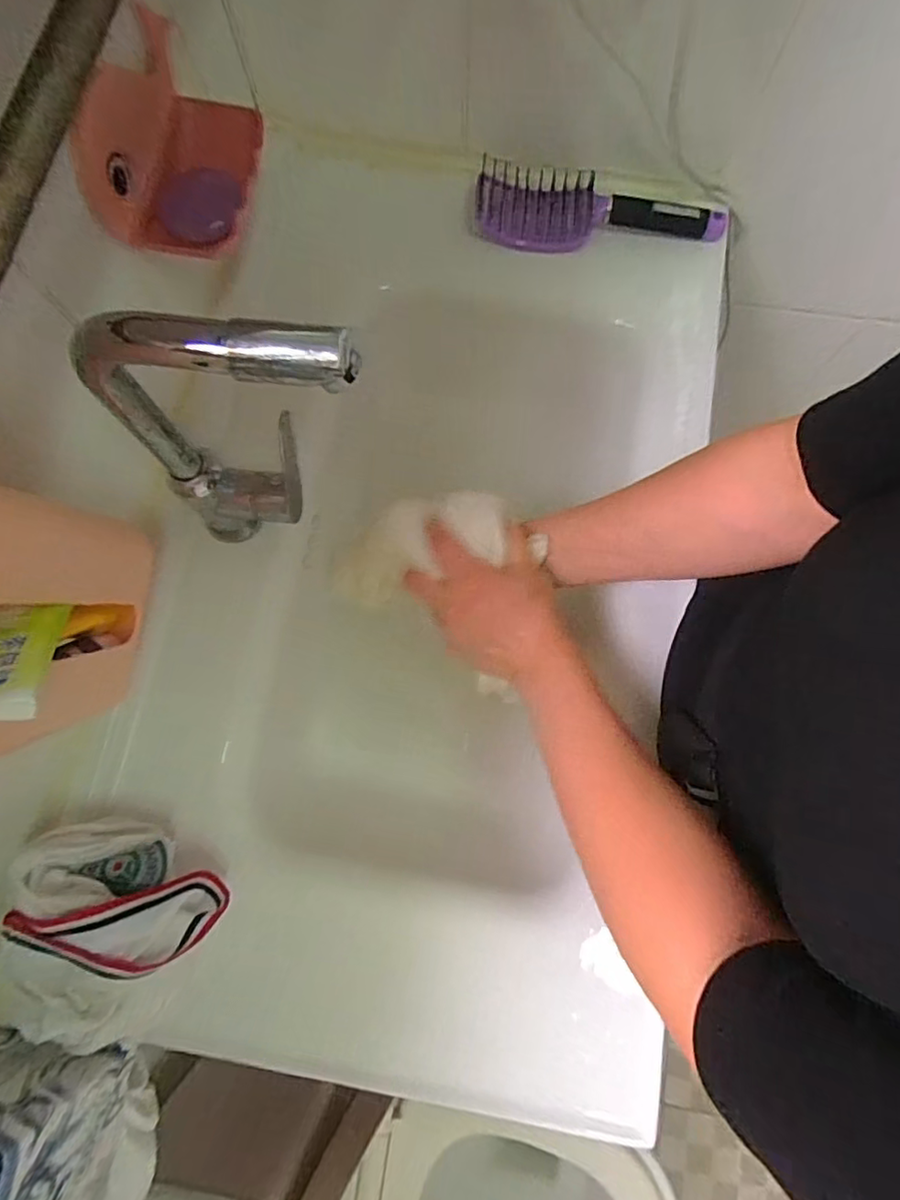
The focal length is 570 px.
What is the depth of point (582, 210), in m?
0.54
